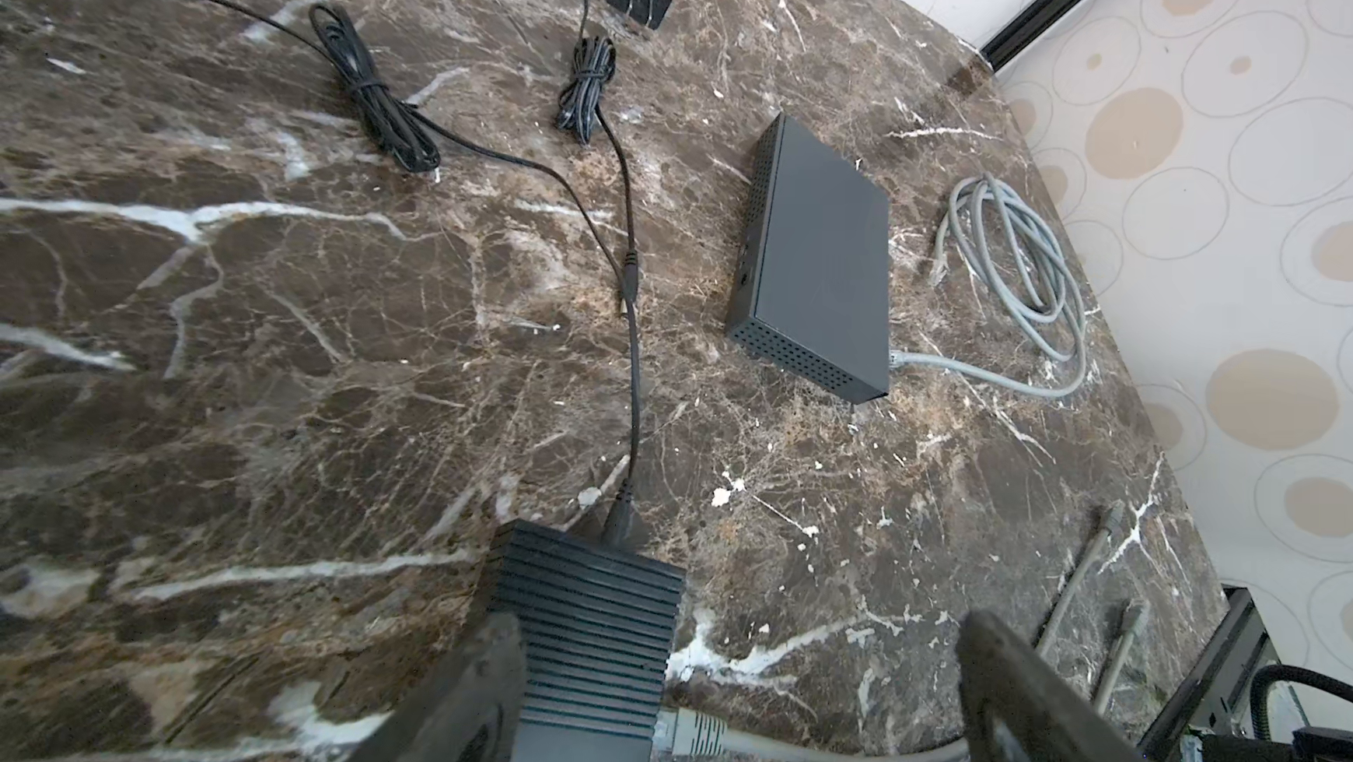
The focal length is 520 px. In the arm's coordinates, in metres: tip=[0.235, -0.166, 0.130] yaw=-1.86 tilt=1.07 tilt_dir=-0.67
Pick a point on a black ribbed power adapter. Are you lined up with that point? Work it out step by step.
Black ribbed power adapter: pixel (593, 598)
Spot straight below the gripper: (557, 649)
Gap right in the picture ≈ 0.010 m
Gap up in the picture ≈ 0.013 m
Picture right, in the arm's axes = (cos(yaw), sin(yaw)) = (cos(-1.86), sin(-1.86)) = (-0.285, -0.958)
Picture up, in the arm's axes = (-sin(yaw), cos(yaw)) = (0.958, -0.285)
Move = gap right × picture right + gap up × picture up = 0.010 × (-0.285, -0.958) + 0.013 × (0.958, -0.285) = (0.010, -0.013) m
New position = tip + move = (0.235, -0.166) + (0.010, -0.013) = (0.245, -0.179) m
Distance to move = √(0.010² + (-0.013)²) = 0.016 m
Lined up (within 0.02 m)? 0.016 < 0.02, so yes
